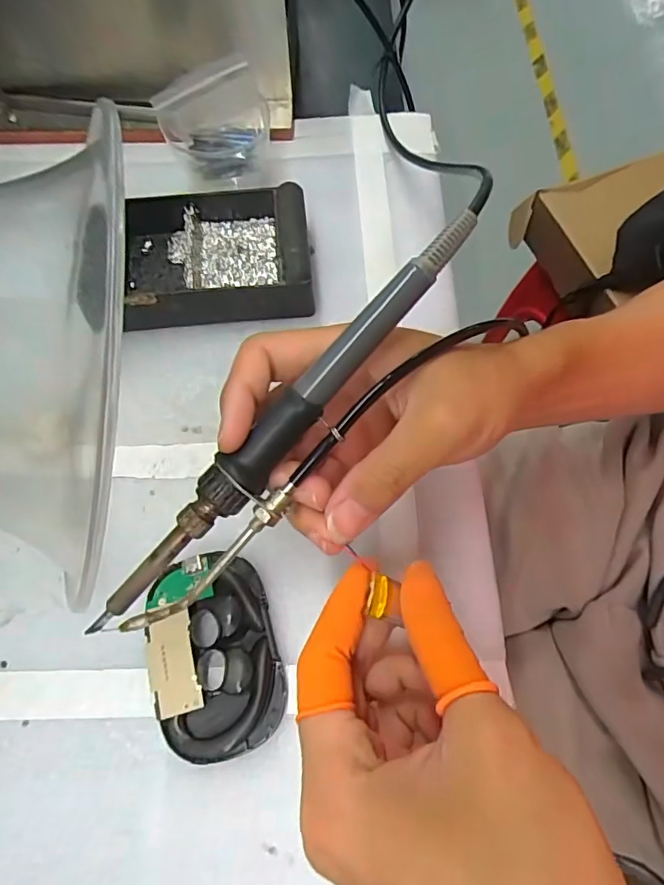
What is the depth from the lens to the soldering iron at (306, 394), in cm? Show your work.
Edges: (487, 199), (85, 633)
Actual span across the line of sight ≈ 22.4 cm
Span in the image = √((487 - 85)² + (633 - 199)²) = 592 px
Focal length ≈ 520 px
Depth = focal length × actual span / span in the image = 520 × 22.4 / 592 = 19.7 cm
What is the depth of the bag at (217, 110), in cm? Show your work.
Edges: (189, 72), (237, 180)
Actual span across the line of sight ≈ 7.3 cm
Span in the image = √((237 - 189)² + (180 - 72)²) = 118 px
Depth = focal length × actual span / span in the image = 520 × 7.3 / 118 = 32.2 cm
